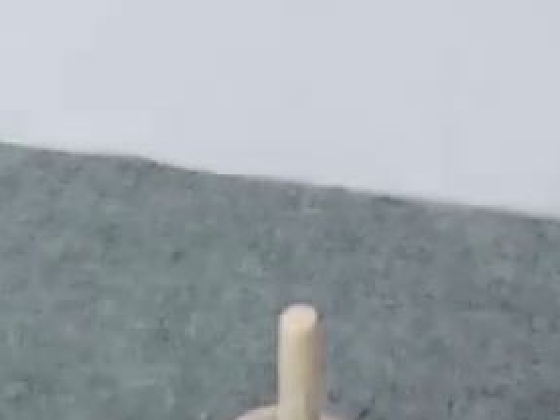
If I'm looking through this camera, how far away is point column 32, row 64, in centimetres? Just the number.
46.5

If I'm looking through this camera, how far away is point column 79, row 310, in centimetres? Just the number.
39.3

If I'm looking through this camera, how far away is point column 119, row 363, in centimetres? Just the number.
37.4

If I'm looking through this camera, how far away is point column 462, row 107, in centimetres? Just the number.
38.2

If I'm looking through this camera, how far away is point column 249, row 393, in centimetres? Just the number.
35.2

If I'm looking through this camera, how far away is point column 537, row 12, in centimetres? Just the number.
33.8

